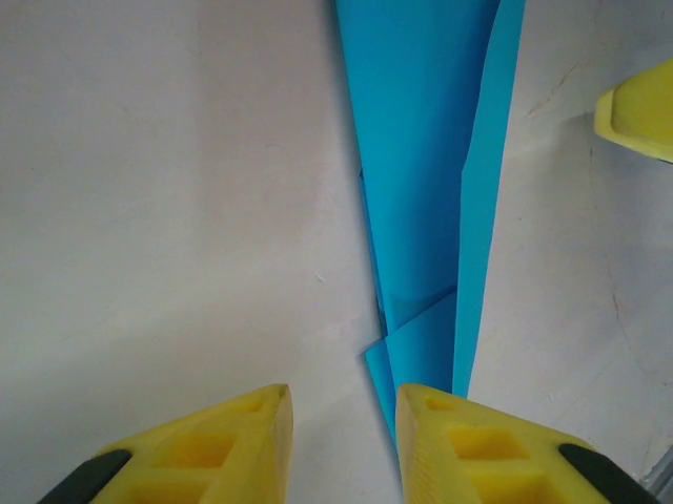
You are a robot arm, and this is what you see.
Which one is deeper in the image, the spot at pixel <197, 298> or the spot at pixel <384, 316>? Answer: spot at pixel <384, 316>
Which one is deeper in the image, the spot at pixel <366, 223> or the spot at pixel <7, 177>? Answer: spot at pixel <366, 223>
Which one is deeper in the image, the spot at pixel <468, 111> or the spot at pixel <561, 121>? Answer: spot at pixel <561, 121>
